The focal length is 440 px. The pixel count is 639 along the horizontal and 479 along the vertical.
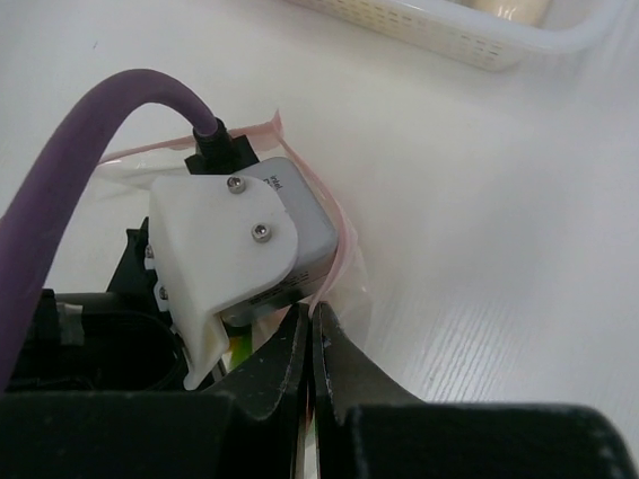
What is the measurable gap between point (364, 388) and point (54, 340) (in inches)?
4.60

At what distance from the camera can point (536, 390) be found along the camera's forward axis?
318mm

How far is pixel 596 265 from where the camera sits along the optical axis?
0.326 metres

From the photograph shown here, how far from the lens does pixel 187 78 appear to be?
0.382 meters

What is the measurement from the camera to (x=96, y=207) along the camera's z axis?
37.5 centimetres

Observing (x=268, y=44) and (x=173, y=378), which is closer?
(x=173, y=378)

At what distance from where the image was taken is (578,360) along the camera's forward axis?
318 mm

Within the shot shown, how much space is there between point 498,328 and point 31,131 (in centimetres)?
42.7

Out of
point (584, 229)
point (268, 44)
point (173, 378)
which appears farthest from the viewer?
point (268, 44)

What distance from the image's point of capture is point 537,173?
13.37 inches

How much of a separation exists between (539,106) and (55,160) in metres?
0.361

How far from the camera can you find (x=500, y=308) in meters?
0.329

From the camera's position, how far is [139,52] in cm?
39.1

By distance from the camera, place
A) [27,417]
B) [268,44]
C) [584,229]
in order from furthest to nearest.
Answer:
1. [268,44]
2. [584,229]
3. [27,417]

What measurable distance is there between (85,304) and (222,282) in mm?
70

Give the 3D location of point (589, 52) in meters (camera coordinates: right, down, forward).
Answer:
(0.214, -0.148, 0.348)

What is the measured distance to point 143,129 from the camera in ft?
1.247

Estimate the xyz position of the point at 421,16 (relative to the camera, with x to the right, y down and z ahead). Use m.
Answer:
(0.061, -0.133, 0.264)

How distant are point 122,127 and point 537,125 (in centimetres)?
34.3

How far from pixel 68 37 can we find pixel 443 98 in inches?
13.24

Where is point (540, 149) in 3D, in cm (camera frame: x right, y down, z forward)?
(17.1, -7.0, 34.2)

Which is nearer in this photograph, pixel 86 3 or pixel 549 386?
pixel 549 386

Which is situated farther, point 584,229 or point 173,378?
point 584,229
